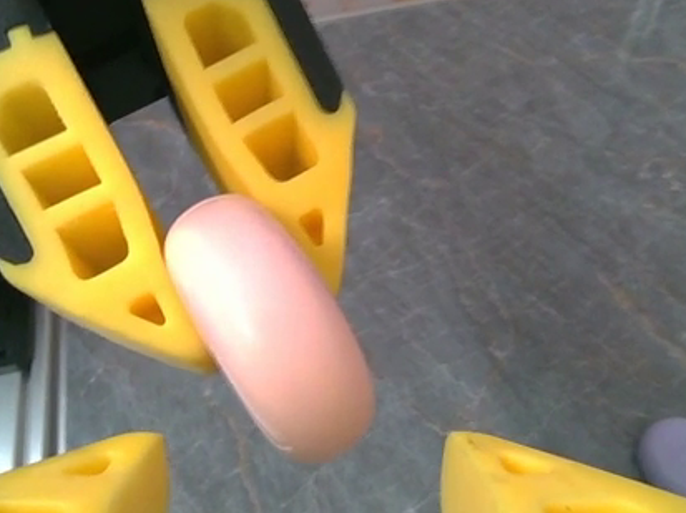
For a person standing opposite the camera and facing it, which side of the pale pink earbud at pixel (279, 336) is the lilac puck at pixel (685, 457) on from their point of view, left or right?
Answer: left
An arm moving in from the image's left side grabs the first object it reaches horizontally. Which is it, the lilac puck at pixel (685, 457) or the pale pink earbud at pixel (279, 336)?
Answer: the pale pink earbud
